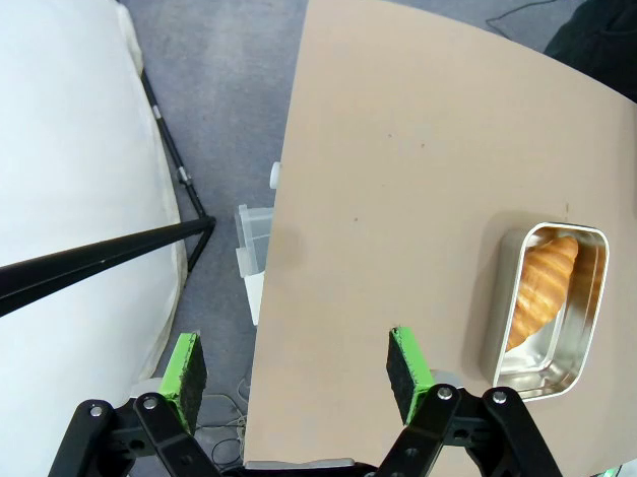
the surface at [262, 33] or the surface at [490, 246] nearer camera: surface at [490, 246]
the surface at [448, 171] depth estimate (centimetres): 33.8
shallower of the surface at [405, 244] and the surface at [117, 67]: surface at [405, 244]
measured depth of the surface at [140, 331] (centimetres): 89.1
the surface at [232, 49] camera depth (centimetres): 115.2
